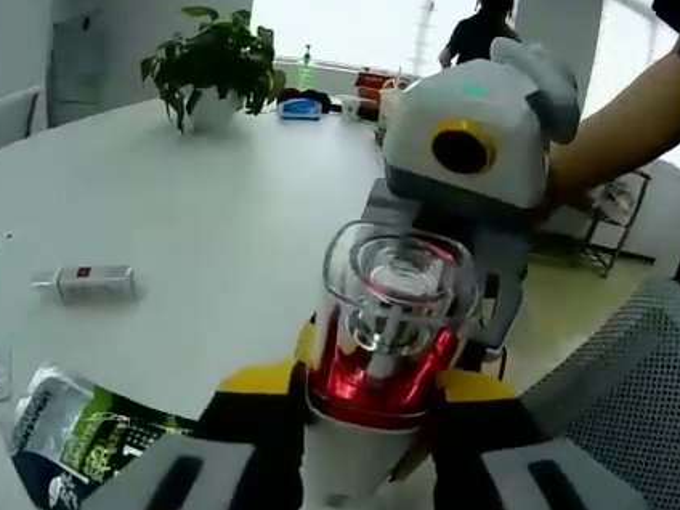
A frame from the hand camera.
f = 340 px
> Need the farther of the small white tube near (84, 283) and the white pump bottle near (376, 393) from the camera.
the small white tube
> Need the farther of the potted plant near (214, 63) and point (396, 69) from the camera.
point (396, 69)
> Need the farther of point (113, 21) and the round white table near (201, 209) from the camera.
point (113, 21)
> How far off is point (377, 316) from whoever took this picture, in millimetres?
approx. 85 millimetres
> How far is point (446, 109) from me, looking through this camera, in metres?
approx. 0.114 metres
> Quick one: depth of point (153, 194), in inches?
approx. 18.5 inches
